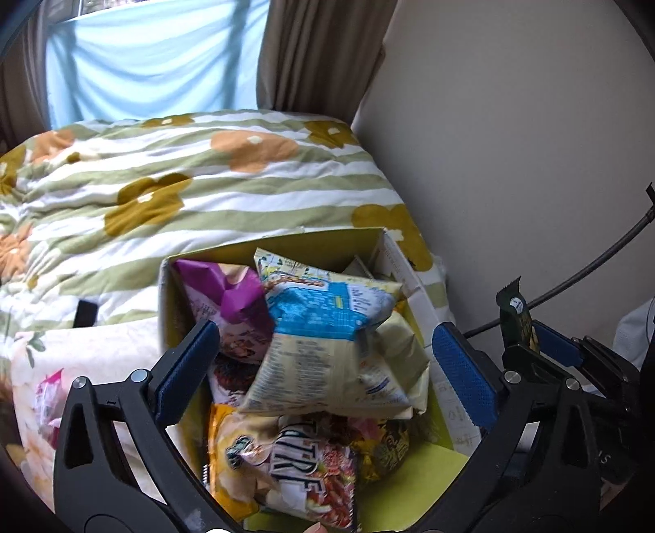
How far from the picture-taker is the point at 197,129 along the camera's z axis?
766 millimetres

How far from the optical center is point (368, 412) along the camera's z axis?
16.5 centimetres

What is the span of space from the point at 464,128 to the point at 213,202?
0.761 meters

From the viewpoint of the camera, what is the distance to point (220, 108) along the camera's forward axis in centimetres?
103.3

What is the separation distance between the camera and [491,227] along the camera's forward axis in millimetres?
584

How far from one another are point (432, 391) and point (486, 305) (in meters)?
0.528

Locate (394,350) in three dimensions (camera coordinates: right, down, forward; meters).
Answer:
(0.054, 0.077, 0.187)

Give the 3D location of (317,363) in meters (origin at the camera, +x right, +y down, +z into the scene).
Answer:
(-0.005, 0.065, 0.139)

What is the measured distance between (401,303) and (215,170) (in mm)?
673

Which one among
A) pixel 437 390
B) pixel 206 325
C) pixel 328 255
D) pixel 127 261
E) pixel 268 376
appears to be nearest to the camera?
pixel 206 325

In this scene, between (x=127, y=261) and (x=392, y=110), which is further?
(x=392, y=110)

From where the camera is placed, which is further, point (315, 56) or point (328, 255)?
point (315, 56)

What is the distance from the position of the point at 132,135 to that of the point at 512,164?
126.1 cm

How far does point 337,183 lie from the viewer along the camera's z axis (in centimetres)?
80.6

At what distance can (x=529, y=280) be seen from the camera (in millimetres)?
479

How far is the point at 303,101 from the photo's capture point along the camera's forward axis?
1035mm

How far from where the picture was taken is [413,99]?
0.783 metres

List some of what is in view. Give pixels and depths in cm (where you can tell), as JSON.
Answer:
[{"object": "pale blue-and-cream snack bag", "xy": [328, 340], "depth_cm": 14.2}, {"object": "open cardboard box", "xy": [287, 242], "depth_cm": 24.7}, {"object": "orange-yellow packet", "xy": [278, 463]}, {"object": "purple packet", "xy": [229, 295], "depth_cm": 19.3}]
